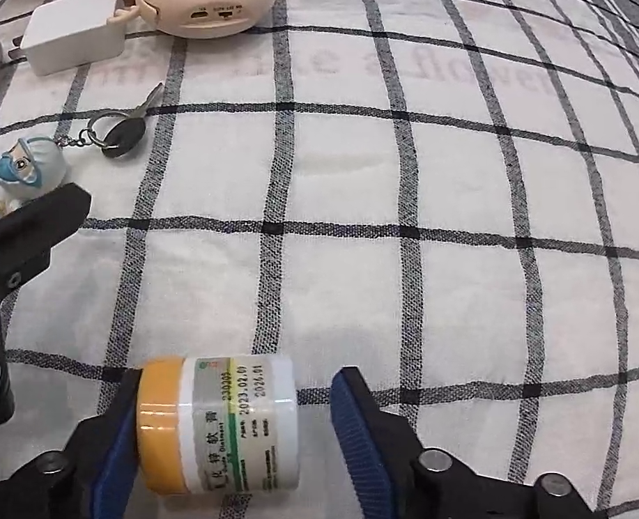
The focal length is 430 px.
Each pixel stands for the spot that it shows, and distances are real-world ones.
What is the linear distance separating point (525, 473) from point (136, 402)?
0.436 feet

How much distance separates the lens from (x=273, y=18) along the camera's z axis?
20.5 centimetres

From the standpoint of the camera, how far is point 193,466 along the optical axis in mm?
93

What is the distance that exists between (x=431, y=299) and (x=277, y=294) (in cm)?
5.5

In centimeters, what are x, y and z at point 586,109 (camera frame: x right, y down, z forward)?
(16.0, -8.6, 20.5)

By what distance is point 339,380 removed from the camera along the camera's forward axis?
4.60 inches

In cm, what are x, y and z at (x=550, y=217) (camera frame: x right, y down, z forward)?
(10.4, -1.9, 17.1)

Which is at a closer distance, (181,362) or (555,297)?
(181,362)

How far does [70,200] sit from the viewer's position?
0.109 meters

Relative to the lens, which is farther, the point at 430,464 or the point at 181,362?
the point at 181,362

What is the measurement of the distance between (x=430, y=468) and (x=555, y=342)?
0.100 metres

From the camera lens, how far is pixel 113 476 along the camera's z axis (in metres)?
0.073

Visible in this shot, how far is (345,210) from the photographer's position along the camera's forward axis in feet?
0.529

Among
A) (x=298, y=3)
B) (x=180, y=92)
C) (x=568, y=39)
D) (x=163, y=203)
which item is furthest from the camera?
(x=568, y=39)

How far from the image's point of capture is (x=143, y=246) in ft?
0.485

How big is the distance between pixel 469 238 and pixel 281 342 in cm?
8.3

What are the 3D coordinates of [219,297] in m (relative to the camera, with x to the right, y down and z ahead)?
(-0.034, 0.013, 0.144)

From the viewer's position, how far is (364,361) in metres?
0.140

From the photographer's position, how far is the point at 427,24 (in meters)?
0.214

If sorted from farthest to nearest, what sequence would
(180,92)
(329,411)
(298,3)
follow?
(298,3) → (180,92) → (329,411)

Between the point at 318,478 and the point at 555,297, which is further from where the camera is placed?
the point at 555,297

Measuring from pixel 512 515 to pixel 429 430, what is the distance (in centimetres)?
6.3

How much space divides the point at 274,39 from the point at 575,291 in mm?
183
